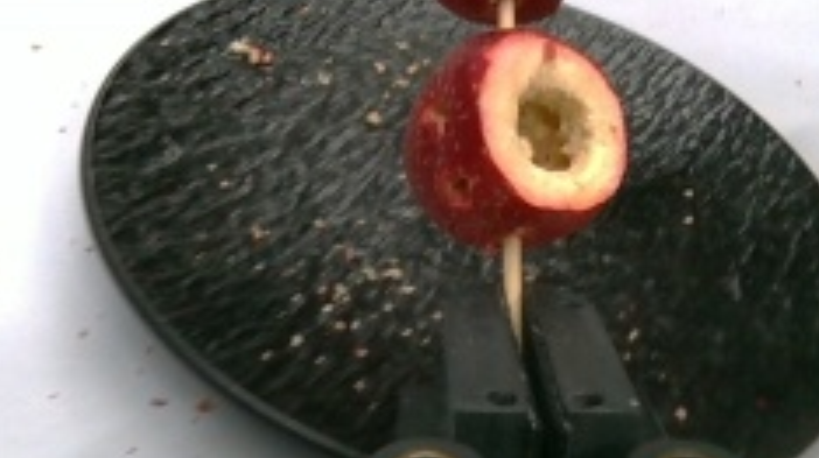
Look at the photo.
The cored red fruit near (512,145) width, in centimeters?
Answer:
About 2.7 cm
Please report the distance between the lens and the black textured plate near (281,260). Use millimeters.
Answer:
About 178 mm
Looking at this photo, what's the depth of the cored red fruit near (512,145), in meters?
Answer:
About 0.089 m
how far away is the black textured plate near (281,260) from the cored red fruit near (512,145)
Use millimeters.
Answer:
About 100 mm
